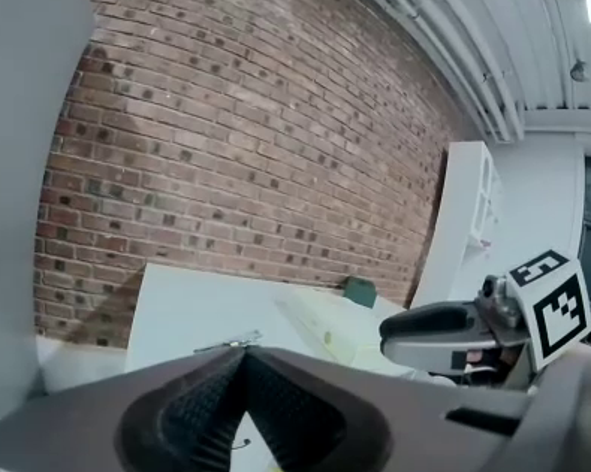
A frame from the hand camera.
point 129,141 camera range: 58 centimeters
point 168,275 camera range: 64 centimeters
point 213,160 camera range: 75 centimeters
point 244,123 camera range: 79 centimeters
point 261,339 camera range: 47 centimeters
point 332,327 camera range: 51 centimeters
